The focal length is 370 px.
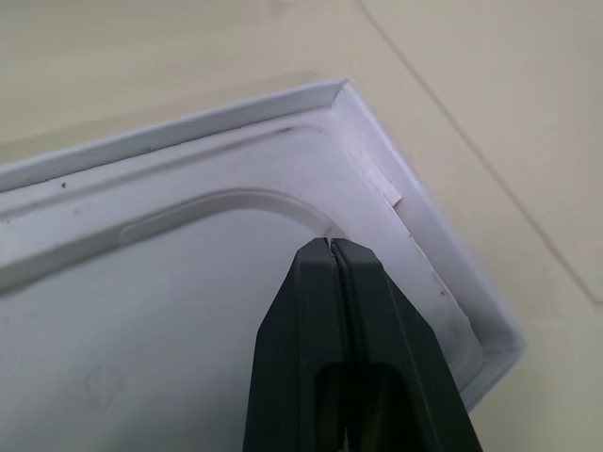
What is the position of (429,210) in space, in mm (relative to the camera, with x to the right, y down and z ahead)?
(40, -5, 111)

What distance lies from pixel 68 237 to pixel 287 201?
0.056 meters

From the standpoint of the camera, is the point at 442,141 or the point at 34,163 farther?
the point at 442,141

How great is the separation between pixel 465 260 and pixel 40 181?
113 millimetres

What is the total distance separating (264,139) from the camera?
4.43 inches

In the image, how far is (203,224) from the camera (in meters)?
0.098

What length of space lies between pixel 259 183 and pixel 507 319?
0.076 m

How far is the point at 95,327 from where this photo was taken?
83 mm

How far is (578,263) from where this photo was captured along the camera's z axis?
0.441ft

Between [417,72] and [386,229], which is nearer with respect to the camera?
[386,229]

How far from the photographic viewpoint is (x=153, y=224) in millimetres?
94

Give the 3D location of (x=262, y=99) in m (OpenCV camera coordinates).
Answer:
(-0.010, -0.038, 0.111)

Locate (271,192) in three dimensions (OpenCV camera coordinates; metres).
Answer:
(-0.007, -0.009, 0.106)

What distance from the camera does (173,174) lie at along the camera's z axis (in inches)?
3.92

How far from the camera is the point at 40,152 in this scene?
9.7cm

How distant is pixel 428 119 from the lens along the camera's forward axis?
0.488 feet

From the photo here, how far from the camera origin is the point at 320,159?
0.381ft

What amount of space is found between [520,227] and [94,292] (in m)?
0.138

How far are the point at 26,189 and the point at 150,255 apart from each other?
0.107 ft

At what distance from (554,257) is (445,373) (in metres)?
0.100

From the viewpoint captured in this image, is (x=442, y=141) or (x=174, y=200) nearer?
(x=174, y=200)
